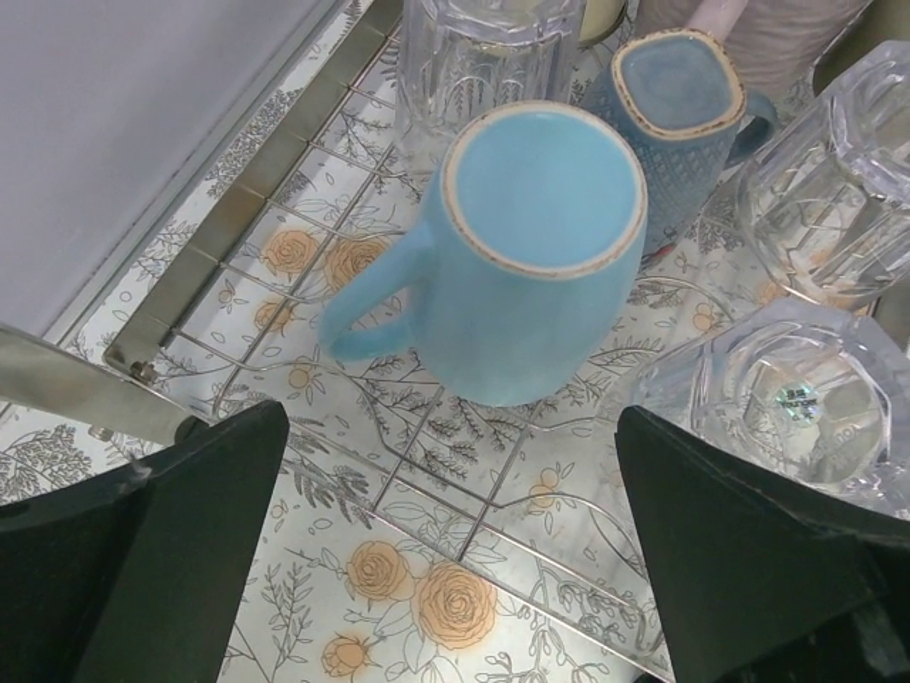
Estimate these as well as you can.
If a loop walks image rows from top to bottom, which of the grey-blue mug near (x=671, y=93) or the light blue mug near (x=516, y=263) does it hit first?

The grey-blue mug.

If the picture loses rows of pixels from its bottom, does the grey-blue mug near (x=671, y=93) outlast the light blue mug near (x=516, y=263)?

Yes.

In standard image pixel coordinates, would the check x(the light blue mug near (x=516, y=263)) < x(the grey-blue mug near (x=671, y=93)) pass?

Yes.

